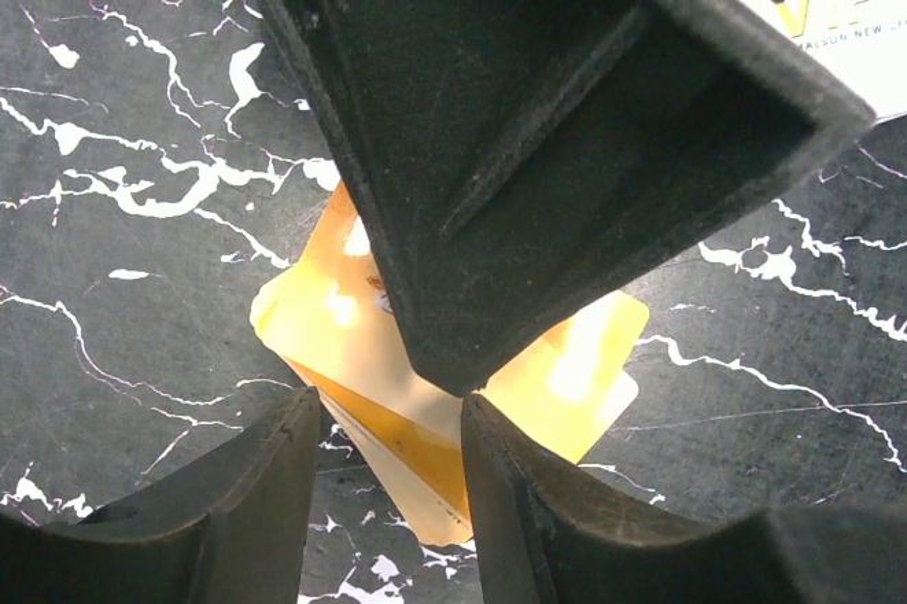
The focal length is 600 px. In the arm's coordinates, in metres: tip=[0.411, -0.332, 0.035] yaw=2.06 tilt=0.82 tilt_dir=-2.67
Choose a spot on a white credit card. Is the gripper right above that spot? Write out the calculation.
White credit card: at (900, 48)
Spot straight below the gripper: (385, 403)
Error right in the image ≈ 0.129 m
Error up in the image ≈ 0.089 m
Image right, in the arm's axes = (cos(yaw), sin(yaw)) = (cos(2.06), sin(2.06)) = (-0.470, 0.883)
Image up, in the arm's axes = (-sin(yaw), cos(yaw)) = (-0.883, -0.470)
Move = error right × image right + error up × image up = 0.129 × (-0.470, 0.883) + 0.089 × (-0.883, -0.470) = (-0.139, 0.072) m
Target = tip + move = (0.411, -0.332) + (-0.139, 0.072) = (0.272, -0.260) m
Distance to move = √((-0.139)² + 0.072²) = 0.157 m
Lined up (within 0.02 m)? 0.157 ≥ 0.02, so no
